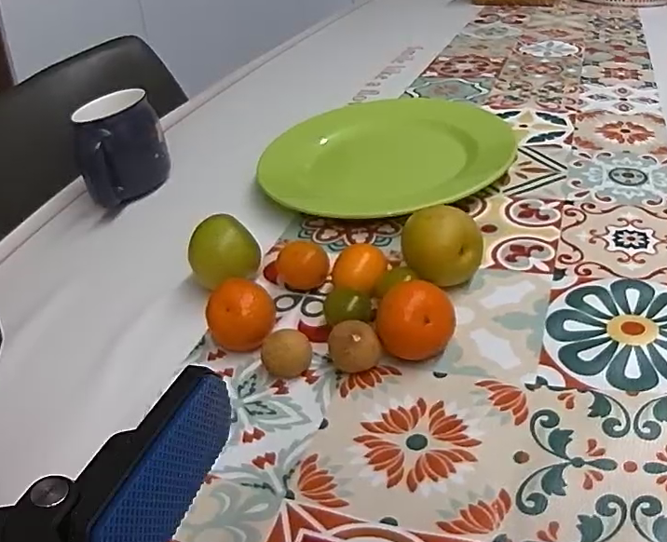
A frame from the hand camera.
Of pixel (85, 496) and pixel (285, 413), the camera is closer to pixel (85, 496).
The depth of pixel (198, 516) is 246 mm.
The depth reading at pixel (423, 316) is 284 mm.
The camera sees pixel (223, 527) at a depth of 239 mm.
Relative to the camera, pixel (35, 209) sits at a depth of 572 mm.
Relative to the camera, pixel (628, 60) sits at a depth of 632 mm.
